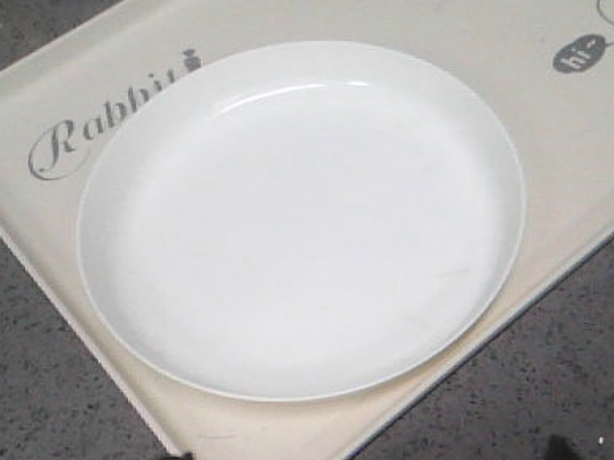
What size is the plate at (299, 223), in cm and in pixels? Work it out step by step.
Real size ≈ 18.3 cm
Edges: (78, 221), (523, 221)
Size in the image = 523 - 78 = 445 px
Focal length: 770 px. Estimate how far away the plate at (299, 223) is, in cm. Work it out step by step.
Distance = focal length · real size / size in the image = 770 · 18.3 / 445 = 31.7 cm
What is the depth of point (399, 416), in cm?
29.0
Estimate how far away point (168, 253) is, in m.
0.336
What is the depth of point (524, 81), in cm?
37.0
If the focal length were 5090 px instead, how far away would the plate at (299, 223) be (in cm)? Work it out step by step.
Distance = focal length · real size / size in the image = 5090 · 18.3 / 445 = 209.3 cm
